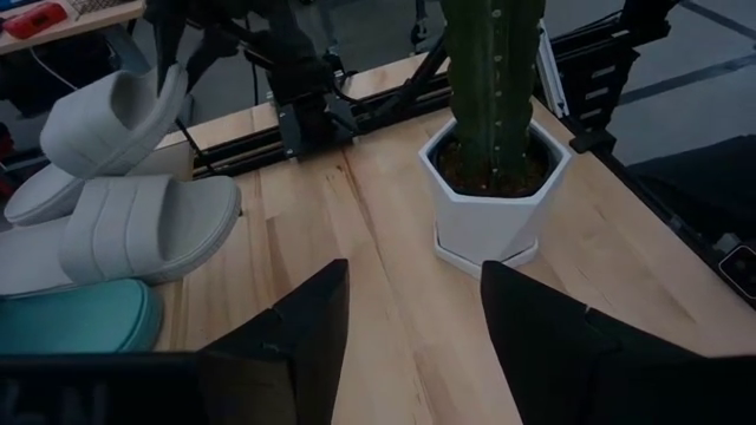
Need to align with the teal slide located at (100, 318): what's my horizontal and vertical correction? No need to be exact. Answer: left: 23 centimetres / down: 12 centimetres
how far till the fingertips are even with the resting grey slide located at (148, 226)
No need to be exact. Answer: 20 centimetres
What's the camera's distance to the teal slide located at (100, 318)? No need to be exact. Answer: 29 centimetres
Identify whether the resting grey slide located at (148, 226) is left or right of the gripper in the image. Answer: left
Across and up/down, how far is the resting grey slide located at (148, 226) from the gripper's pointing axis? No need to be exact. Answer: left: 20 centimetres / down: 6 centimetres
